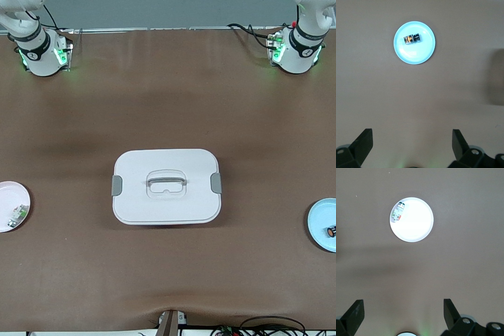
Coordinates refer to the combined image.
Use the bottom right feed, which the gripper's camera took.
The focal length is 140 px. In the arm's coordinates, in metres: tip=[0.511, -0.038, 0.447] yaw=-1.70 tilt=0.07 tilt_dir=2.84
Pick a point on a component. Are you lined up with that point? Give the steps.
Component: at (397, 212)
Where the gripper would land: (410, 247)
Gap right in the picture: about -0.047 m
Gap up in the picture: about 0.146 m
Picture right, in the arm's axes = (cos(yaw), sin(yaw)) = (cos(-1.70), sin(-1.70)) = (-0.129, -0.992)
Picture up, in the arm's axes = (-sin(yaw), cos(yaw)) = (0.992, -0.129)
Move = gap right * picture right + gap up * picture up = -0.047 * (-0.129, -0.992) + 0.146 * (0.992, -0.129) = (0.151, 0.028) m
New position = tip + move = (0.511, -0.038) + (0.151, 0.028) = (0.662, -0.010) m
Length of the move = sqrt(0.151^2 + 0.028^2) = 0.154 m
Lined up (within 0.02 m)? 0.154 >= 0.02, so no
